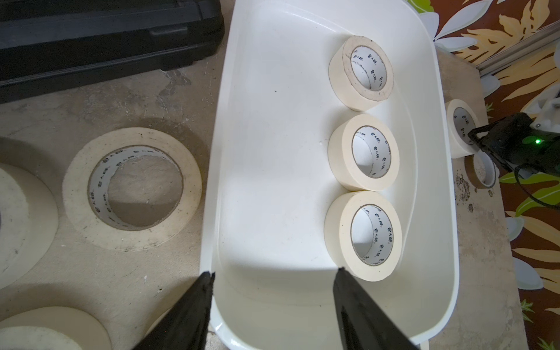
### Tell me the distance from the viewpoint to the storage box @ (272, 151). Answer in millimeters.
288

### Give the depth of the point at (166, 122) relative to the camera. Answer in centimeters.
24.8

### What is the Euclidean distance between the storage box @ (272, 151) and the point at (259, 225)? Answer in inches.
4.0

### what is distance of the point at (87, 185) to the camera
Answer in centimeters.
18.1

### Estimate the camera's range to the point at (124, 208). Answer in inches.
8.6

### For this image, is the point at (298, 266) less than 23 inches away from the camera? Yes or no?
Yes.

